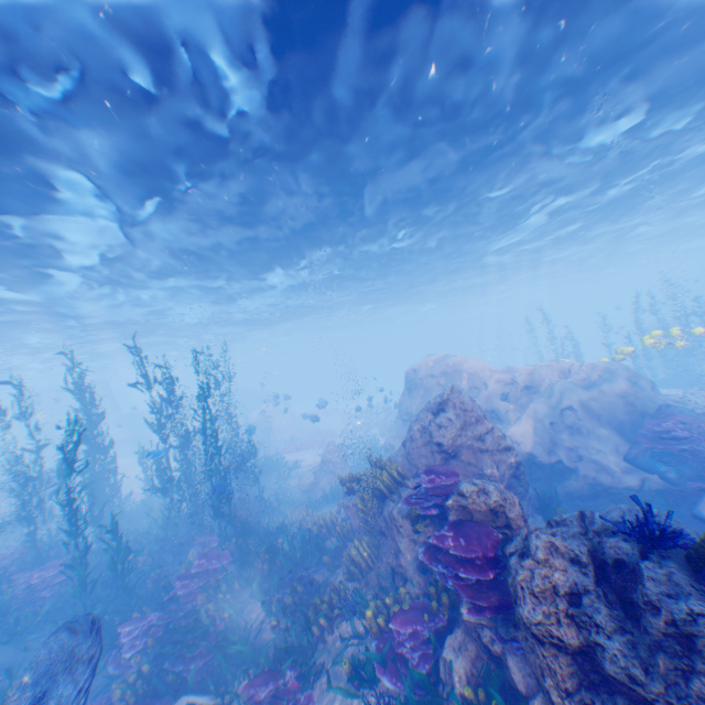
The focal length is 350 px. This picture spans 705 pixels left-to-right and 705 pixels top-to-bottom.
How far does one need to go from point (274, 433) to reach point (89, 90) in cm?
2956

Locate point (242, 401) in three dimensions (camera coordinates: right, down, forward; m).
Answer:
(-14.10, 6.31, 45.34)

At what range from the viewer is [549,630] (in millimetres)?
3766

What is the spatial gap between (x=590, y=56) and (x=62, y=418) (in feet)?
173

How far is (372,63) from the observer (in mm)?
8305

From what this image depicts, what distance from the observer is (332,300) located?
3344 centimetres

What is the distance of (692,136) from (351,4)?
16817mm

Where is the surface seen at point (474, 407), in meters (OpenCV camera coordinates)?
(3.29, 1.47, 9.52)

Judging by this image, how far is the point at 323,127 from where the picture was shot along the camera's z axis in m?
10.1

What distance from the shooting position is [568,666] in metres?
3.73

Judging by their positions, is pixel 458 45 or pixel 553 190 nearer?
pixel 458 45

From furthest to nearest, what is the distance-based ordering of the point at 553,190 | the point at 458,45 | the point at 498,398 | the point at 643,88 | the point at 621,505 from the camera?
the point at 553,190
the point at 498,398
the point at 643,88
the point at 458,45
the point at 621,505

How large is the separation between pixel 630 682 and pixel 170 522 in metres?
15.0

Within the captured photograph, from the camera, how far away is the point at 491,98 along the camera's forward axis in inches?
406

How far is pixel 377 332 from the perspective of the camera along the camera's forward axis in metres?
72.9

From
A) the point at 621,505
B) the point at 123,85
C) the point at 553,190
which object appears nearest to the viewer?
the point at 621,505

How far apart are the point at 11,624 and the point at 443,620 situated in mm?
11990

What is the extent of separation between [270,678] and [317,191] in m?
14.0

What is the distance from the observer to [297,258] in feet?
66.8

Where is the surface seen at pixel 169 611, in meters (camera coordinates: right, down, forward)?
(-4.65, 6.58, 8.94)

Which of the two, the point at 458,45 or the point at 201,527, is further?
the point at 201,527

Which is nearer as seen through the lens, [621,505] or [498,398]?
[621,505]

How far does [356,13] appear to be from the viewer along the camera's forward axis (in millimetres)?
7082
